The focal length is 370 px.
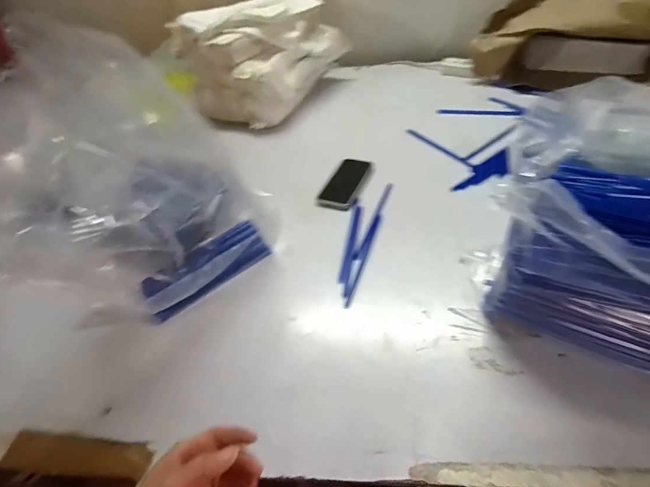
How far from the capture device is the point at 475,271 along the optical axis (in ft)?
1.911

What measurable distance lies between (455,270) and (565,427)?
260mm

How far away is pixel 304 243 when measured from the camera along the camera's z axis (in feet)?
2.273

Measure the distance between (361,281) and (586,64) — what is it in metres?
0.982

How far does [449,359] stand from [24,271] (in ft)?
1.772

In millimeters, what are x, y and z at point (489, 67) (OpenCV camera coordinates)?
(457, -486, 977)

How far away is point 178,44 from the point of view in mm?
1002

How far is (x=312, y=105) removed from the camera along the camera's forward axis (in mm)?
1063

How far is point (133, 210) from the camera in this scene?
532 millimetres

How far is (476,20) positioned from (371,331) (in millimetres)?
1421

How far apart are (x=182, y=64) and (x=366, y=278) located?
831mm

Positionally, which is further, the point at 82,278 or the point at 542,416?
the point at 82,278

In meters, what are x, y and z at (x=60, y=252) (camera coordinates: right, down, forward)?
(-0.315, 0.011, 0.465)

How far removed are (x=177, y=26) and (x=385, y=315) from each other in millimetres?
912

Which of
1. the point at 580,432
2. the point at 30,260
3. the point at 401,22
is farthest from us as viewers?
the point at 401,22

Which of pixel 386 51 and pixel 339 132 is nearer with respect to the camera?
pixel 339 132

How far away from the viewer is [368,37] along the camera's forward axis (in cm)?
141.4

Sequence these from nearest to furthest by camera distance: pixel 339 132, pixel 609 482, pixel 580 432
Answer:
pixel 609 482 < pixel 580 432 < pixel 339 132

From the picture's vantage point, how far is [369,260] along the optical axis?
2.073ft

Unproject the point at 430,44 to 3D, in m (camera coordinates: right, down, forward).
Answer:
(0.430, -0.804, 1.451)

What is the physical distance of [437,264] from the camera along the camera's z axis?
0.610 metres

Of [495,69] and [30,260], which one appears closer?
[30,260]

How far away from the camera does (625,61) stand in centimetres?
95.5
